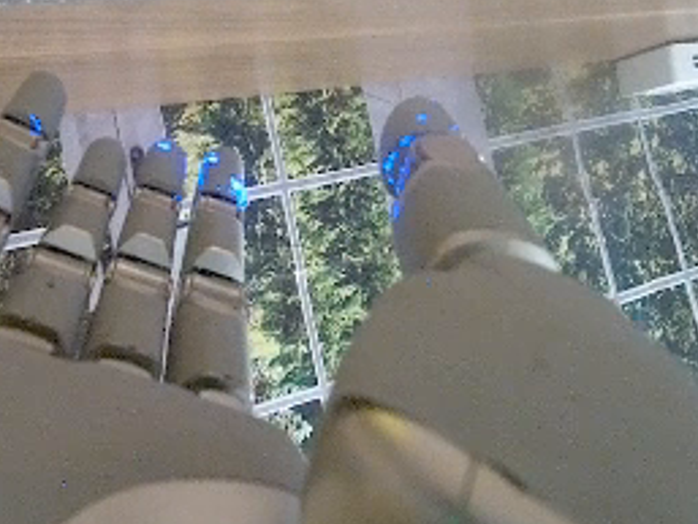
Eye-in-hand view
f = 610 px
Range to the surface at [1, 52], in inches? Round it. Return JSON.
Answer: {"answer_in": 14}
Please identify which of the surface at [669, 164] and the surface at [283, 281] is nearest the camera. Return JSON.
Answer: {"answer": "surface at [283, 281]"}
Find the distance between the surface at [42, 14] and the surface at [585, 259]. Answer in inches. Round it. Return JSON.
Answer: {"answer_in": 27}
Distance from camera to the surface at [134, 109]: does it exceed 46 inches? Return JSON.
Answer: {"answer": false}
Is the surface at [42, 14] more than 5 inches from where the picture was taken? Return JSON.
Answer: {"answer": true}
Depth estimate for the surface at [585, 259], please. Answer in inches. Round it. Return JSON.
Answer: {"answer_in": 32}
